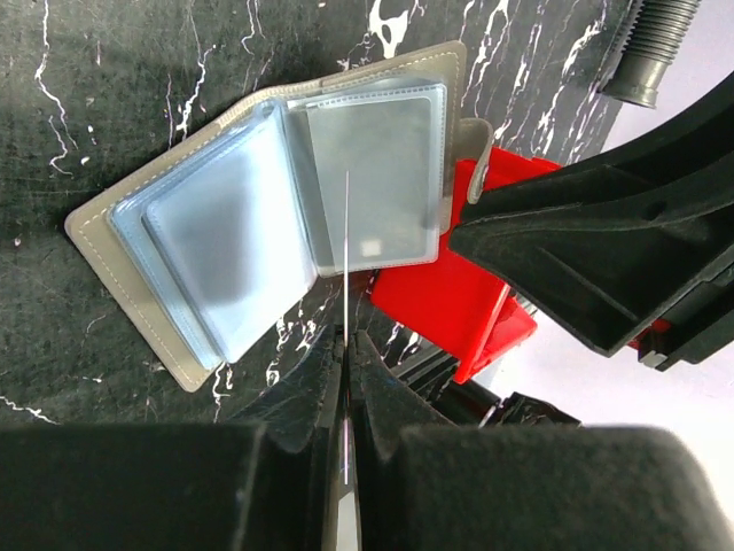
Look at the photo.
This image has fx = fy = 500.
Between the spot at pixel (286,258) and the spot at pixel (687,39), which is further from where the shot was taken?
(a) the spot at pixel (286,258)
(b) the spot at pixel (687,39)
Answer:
b
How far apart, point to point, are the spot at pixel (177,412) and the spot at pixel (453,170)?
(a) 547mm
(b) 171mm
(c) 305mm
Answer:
b
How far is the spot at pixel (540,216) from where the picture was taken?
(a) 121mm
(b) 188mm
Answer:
b
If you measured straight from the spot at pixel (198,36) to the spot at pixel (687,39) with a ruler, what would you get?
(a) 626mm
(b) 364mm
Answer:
a
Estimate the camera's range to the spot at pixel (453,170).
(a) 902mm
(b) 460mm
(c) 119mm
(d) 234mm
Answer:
d
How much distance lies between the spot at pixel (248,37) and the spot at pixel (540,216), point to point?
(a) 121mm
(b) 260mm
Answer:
a
